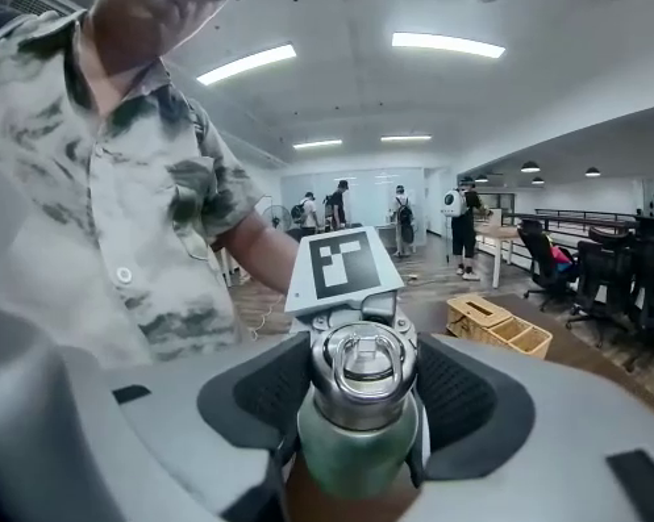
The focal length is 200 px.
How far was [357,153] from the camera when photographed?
530.0cm

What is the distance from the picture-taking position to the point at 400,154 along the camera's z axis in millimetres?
5036

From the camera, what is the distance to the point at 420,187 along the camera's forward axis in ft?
16.73

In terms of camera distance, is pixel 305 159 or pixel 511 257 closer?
pixel 511 257

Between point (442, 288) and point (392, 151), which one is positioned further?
point (392, 151)

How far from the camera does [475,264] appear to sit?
320.5 cm

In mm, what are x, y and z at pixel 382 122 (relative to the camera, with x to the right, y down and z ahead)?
(1415, -3821, 4572)

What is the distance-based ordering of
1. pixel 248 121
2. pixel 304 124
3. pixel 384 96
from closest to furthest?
pixel 384 96 → pixel 248 121 → pixel 304 124

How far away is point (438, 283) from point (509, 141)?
10.340 ft

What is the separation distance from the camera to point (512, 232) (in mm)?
1960

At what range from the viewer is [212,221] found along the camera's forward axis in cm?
31.0

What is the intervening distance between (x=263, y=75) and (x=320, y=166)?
3082 mm

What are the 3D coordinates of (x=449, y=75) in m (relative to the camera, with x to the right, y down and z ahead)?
(2.119, -3.426, 2.286)

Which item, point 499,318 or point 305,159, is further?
point 305,159

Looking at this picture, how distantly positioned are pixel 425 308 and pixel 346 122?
18.308 feet

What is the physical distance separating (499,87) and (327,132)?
4531mm

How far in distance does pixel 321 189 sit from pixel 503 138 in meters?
4.75

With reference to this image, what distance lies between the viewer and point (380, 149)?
5152 millimetres

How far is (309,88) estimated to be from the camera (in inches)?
126.24

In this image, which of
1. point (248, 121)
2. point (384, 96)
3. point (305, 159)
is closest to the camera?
point (384, 96)

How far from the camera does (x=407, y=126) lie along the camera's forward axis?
4.65m

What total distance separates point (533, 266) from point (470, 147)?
4105 mm

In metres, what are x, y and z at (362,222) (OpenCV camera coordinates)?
(1.009, -1.099, 5.573)
